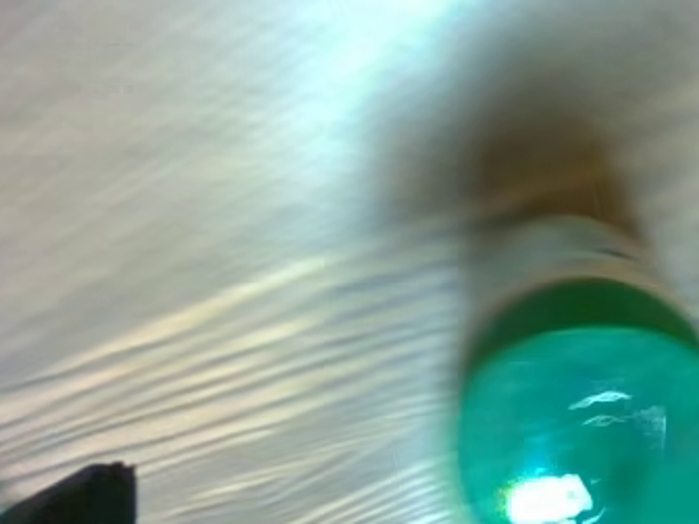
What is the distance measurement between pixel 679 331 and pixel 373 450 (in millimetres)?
142

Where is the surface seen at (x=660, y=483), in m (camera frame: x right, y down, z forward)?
(0.065, 0.047, 0.134)

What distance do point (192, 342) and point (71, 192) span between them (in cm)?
6.4

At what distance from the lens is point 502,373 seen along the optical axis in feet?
0.451

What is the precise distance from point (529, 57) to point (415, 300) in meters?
0.086

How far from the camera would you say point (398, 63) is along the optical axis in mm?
201

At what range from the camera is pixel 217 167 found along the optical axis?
8.84 inches

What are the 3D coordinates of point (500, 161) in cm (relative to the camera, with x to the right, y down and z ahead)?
(4.7, -3.1, 20.3)

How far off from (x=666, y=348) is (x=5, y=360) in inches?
9.28

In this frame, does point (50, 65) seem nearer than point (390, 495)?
Yes

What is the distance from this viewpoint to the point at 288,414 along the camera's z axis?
25.1 centimetres

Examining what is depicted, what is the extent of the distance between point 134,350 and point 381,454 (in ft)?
0.316

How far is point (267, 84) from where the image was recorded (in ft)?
0.695

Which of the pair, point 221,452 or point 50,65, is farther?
point 221,452

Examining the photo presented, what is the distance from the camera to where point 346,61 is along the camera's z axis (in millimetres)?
204

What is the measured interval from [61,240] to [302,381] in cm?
9.5

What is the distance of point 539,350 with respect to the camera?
13.5 centimetres

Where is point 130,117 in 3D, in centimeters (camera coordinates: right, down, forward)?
(-6.8, -4.6, 22.5)

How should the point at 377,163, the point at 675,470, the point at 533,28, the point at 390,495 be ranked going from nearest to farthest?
the point at 675,470 < the point at 533,28 < the point at 377,163 < the point at 390,495

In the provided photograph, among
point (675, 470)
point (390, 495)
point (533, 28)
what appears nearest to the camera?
point (675, 470)

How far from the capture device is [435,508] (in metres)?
0.251

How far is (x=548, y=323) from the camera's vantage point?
5.40 inches

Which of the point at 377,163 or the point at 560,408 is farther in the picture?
the point at 377,163
